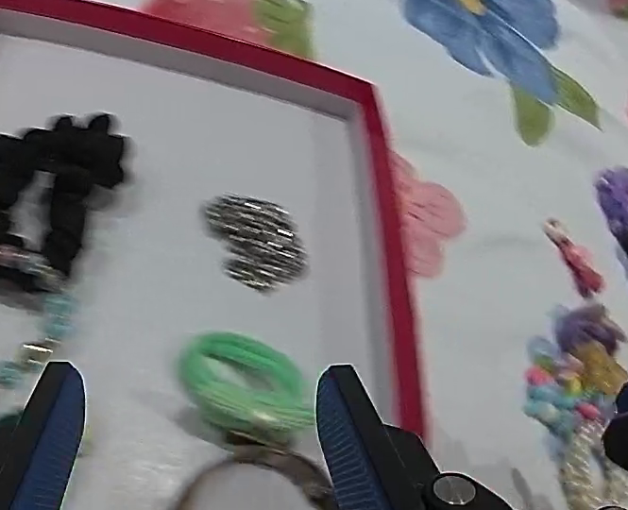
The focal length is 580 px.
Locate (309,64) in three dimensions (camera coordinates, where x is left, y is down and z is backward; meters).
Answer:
(0.000, -0.100, -0.299)

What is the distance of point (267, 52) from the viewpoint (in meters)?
0.291

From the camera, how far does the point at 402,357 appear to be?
0.232m

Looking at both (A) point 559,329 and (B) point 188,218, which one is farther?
(A) point 559,329

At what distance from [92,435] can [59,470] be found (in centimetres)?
9.6

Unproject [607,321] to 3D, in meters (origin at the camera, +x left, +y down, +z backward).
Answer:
(-0.184, 0.042, -0.327)

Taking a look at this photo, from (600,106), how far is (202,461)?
54.0 centimetres

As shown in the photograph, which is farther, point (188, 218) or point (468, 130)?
point (468, 130)

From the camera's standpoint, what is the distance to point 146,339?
0.208 meters

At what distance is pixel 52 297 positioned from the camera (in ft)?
0.615

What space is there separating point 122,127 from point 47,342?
0.372ft

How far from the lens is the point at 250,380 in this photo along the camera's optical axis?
213 millimetres

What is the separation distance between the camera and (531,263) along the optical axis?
1.131 ft

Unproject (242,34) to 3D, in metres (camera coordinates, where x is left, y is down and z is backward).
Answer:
(0.038, -0.126, -0.316)

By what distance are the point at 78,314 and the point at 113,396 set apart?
3.4 cm

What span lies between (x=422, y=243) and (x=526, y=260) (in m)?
0.084

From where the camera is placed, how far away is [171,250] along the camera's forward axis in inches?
9.17

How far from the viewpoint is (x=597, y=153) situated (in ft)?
1.603

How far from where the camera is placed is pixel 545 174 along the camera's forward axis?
40.5 centimetres

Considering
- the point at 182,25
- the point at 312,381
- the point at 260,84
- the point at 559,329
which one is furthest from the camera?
the point at 559,329

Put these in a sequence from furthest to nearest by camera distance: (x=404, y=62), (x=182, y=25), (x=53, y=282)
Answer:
1. (x=404, y=62)
2. (x=182, y=25)
3. (x=53, y=282)

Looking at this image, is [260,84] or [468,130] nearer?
[260,84]

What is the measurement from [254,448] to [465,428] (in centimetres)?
11.1
